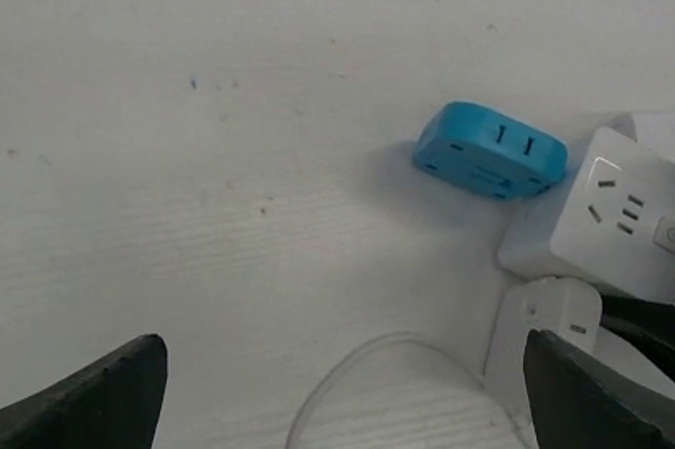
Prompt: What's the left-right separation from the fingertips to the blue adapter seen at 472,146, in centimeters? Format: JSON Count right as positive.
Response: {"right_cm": 4.5}

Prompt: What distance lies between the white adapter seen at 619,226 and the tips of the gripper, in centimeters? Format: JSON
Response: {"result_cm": 15.1}

